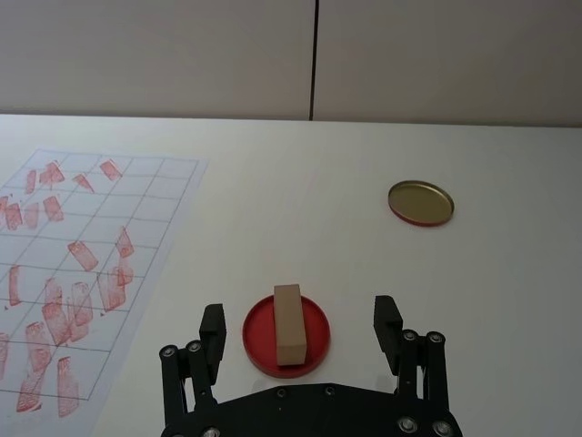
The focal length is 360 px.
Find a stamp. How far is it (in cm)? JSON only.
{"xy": [290, 323], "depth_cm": 25.7}
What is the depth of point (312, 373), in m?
0.275
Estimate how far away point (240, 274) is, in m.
0.323
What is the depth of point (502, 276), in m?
0.332
